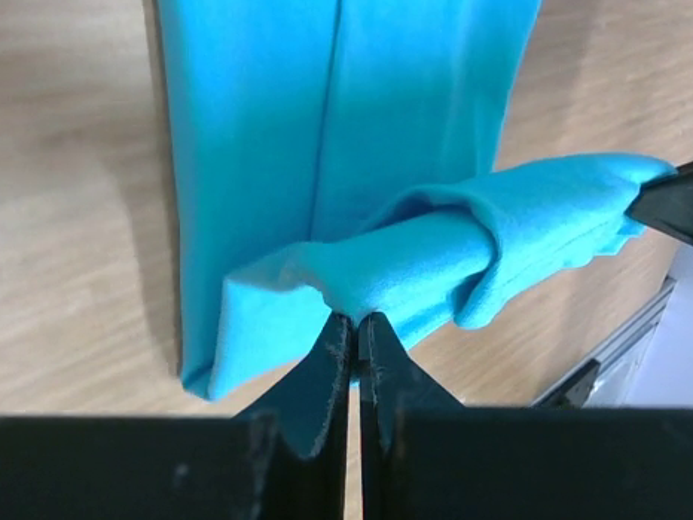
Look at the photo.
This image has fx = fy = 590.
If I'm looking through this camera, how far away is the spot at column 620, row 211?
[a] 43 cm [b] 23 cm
[b]

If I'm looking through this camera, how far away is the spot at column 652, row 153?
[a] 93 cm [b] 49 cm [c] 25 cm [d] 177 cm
[b]

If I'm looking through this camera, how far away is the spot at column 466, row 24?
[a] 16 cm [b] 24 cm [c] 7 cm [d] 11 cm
[b]

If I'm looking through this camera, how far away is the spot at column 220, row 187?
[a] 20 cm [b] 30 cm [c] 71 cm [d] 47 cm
[a]

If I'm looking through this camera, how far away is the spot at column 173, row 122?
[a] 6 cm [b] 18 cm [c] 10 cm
[b]

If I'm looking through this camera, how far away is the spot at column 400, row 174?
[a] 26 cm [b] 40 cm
[a]

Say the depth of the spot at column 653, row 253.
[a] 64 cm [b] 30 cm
[a]

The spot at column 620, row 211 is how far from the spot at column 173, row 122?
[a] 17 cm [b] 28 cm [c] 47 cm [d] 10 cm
[a]

